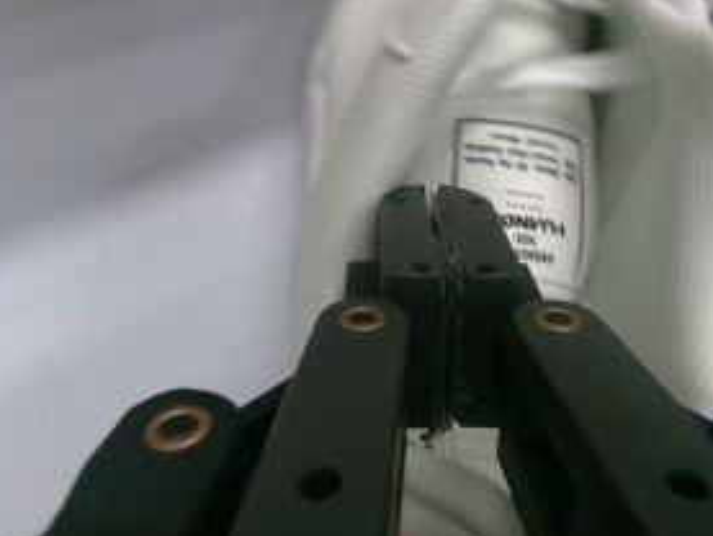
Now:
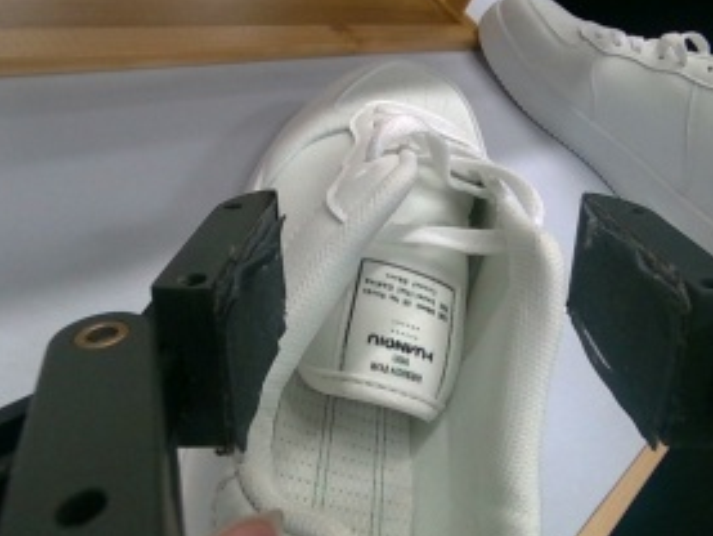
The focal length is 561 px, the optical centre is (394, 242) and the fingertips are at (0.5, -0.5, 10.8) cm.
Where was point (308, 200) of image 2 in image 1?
[370, 51]
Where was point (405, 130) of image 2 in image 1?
out of view
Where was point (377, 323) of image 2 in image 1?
[488, 197]
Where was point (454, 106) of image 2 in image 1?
out of view
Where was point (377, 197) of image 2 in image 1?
[455, 16]
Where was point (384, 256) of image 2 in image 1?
[483, 112]
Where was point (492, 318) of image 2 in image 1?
[638, 169]
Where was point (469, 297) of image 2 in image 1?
[599, 150]
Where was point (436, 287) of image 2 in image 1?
[556, 141]
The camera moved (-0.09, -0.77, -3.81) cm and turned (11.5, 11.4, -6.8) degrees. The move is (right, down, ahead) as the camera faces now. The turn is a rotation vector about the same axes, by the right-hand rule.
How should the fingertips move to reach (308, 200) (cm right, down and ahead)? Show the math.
In image 1: (370, 51)
Lens distortion: small
Without the rotation = (370, 51) rotated by (-11.5, -11.4, 6.8) degrees = (275, 159)
Shift in y = 159 - 200 = -41 px
Pixels from centre = 159 - 242 = -83 px
Depth = (focal length * move down - pixels from centre * move ahead) / shift = (561 * (-0.77) - (-83) * (-3.81)) / (-41) = (-431.97 - 316.23) / (-41) = -748.2 / (-41) = 18.2 cm
Right of the camera = (x - centre x) * depth / focal length = (308 - 394) * 18.2 / 561 = -2.8 cm
Down from the camera = (y - centre y) * depth / focal length = (200 - 242) * 18.2 / 561 = -1.4 cm
Offset = (right, down, depth) - fingertips = (-2.8, -1.4, 18.2) - (0.5, -0.5, 10.8) = (-3.3, -0.9, 7.4) cm
Between the fingers? no
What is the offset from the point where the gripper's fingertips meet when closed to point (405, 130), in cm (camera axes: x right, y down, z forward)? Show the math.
In image 1: out of view, so can't triangulate
Estimated depth ~ 17.0 cm
Right of the camera = (x - centre x) * depth / focal length = (405 - 394) * 17.0 / 561 = 0.3 cm
Down from the camera = (y - centre y) * depth / focal length = (130 - 242) * 17.0 / 561 = -3.4 cm
Offset = (right, down, depth) - fingertips = (0.3, -3.4, 17.0) - (0.5, -0.5, 10.8) = (-0.2, -2.9, 6.2) cm
Between the fingers? no
